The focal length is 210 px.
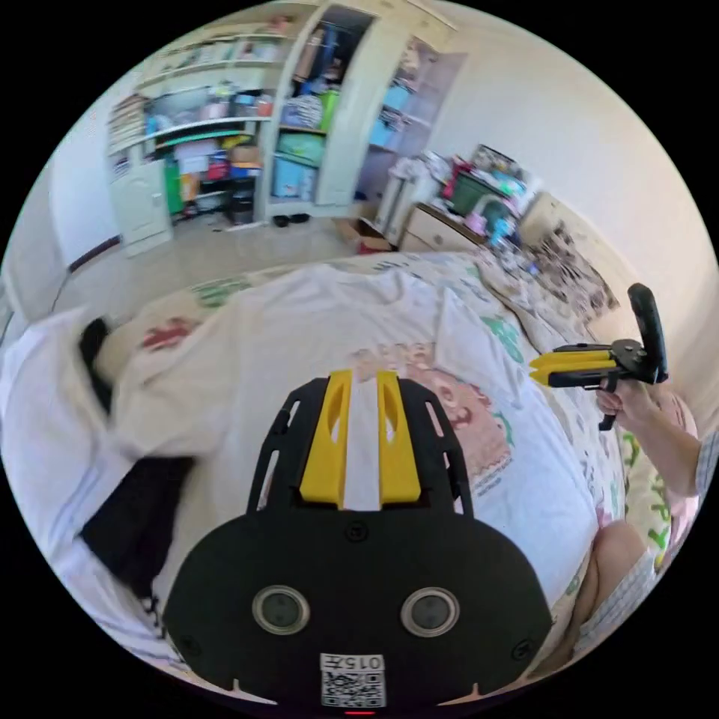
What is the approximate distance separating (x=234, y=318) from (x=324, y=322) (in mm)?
158

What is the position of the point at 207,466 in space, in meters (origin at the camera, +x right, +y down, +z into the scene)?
(-0.180, 0.115, 0.186)

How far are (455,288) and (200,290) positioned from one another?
708mm

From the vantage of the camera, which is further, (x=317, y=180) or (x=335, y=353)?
(x=317, y=180)

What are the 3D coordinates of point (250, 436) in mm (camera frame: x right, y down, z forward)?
(-135, 83, 222)

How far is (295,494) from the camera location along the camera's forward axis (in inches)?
2.37

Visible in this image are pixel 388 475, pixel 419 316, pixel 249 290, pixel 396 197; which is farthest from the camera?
pixel 396 197

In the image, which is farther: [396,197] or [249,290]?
[396,197]

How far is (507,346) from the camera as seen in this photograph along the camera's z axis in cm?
51.7

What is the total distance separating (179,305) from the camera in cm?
30.2

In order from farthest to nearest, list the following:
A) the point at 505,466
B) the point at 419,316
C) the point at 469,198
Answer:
1. the point at 469,198
2. the point at 419,316
3. the point at 505,466

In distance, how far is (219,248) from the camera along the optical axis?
4.254 ft

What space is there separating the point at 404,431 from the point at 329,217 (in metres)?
2.656

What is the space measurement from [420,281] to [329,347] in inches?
14.88

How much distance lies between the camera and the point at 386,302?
1.473 feet

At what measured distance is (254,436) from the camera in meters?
0.224

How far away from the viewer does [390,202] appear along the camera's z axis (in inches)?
60.72

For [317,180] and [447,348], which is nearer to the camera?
[447,348]

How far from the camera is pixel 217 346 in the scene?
275 mm

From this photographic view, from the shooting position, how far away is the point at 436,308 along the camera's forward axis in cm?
50.0

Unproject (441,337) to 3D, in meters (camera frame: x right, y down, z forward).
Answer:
(0.169, -0.063, 0.434)

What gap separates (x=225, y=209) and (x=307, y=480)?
2.609 m

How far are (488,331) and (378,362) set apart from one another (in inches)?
14.74
